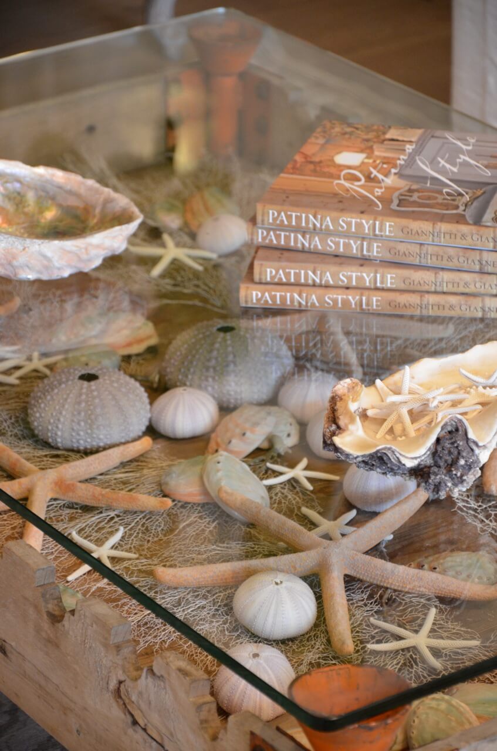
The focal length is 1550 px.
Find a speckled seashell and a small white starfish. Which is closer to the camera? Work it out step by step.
Speckled seashell: pixel (228, 362), depth: about 136.2 cm
Small white starfish: pixel (419, 639), depth: about 102.9 cm
Depths: 102.9 < 136.2
Closer to the camera: small white starfish
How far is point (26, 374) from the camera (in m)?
1.358
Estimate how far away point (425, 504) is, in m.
1.154
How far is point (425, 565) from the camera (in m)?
1.092
